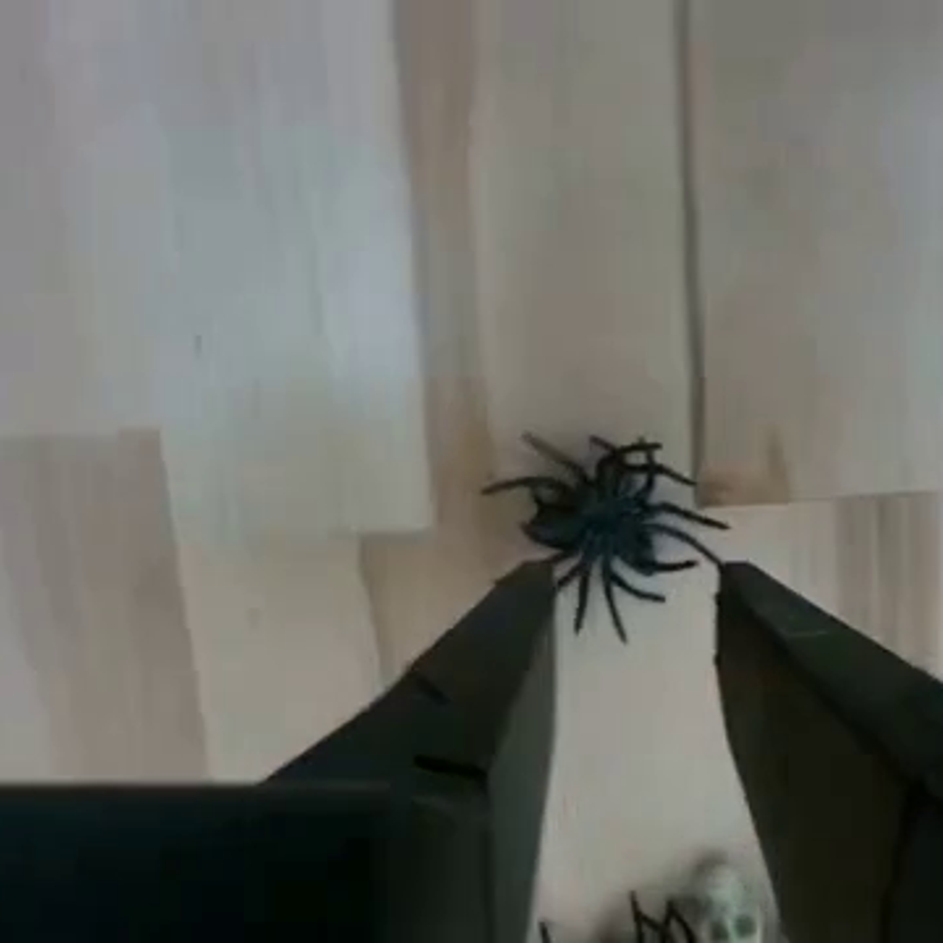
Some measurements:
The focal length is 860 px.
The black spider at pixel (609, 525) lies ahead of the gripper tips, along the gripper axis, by 0.035m.
